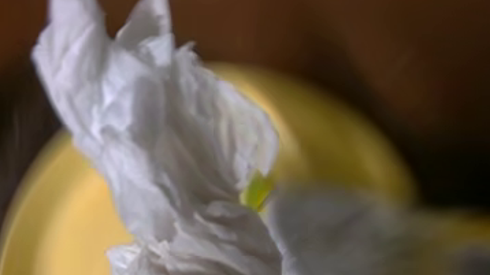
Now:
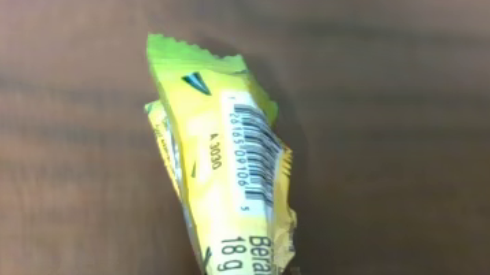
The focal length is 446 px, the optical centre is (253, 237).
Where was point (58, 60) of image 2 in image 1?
out of view
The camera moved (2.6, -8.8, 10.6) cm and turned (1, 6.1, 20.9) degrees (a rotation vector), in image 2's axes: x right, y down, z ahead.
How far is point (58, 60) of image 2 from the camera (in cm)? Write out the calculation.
Match in image 1: out of view, so can't triangulate
Estimated depth ≈ 14.0 cm
